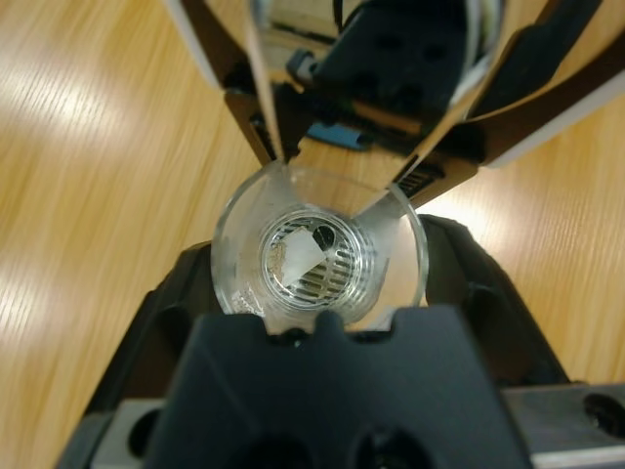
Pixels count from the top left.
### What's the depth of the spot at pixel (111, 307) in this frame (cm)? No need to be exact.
Estimated at 20 cm.

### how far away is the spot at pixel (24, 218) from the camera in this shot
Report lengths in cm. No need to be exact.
About 20 cm from the camera.

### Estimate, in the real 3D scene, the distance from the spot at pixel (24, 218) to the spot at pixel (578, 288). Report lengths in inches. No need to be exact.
~16 in

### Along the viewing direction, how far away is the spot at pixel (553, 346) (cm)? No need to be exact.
Depth: 21 cm.

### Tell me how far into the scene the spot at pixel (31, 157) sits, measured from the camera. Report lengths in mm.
Approximately 206 mm.

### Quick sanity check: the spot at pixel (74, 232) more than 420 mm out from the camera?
No.

